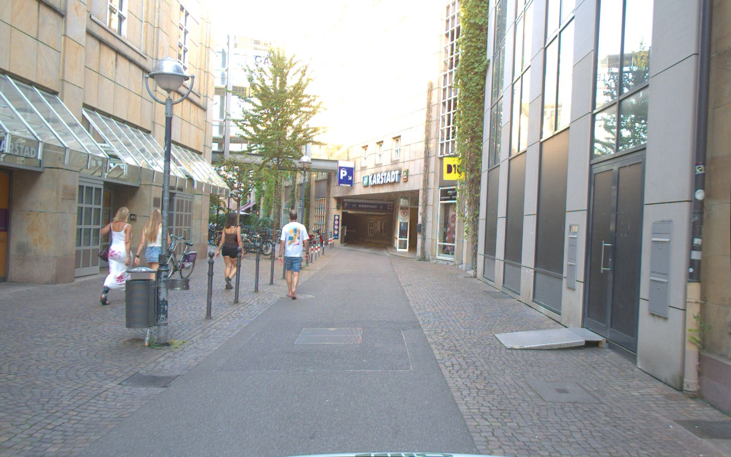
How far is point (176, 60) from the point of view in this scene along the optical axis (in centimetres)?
786

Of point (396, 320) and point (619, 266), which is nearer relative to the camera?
point (619, 266)

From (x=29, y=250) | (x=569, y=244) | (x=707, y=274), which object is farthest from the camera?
(x=29, y=250)

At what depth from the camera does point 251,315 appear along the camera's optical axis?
35.5 feet

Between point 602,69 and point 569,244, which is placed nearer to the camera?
point 602,69

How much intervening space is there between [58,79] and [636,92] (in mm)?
11281

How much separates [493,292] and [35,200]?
33.8 feet

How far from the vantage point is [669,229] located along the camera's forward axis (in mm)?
6406

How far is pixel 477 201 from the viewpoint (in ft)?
64.3

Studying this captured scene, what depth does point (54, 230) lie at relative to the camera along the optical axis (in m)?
13.0

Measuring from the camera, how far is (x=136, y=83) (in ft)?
55.6

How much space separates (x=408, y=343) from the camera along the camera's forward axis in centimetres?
813

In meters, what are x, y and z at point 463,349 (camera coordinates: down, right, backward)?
(1.52, 1.17, -7.83)

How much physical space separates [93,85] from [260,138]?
13578mm

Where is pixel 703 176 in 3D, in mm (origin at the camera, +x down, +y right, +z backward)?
(-438, 3138, -5817)

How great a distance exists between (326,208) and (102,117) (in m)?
30.8

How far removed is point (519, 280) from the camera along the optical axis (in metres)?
13.5

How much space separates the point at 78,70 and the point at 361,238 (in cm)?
3877

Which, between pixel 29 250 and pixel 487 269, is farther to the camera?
pixel 487 269

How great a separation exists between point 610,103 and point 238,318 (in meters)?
6.61

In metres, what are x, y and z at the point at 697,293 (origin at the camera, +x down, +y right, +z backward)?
(0.62, 3.10, -5.84)

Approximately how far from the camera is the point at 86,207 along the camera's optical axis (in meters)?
15.0

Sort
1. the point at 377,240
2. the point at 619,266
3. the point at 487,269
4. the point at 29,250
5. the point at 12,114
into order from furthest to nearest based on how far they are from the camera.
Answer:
1. the point at 377,240
2. the point at 487,269
3. the point at 29,250
4. the point at 12,114
5. the point at 619,266
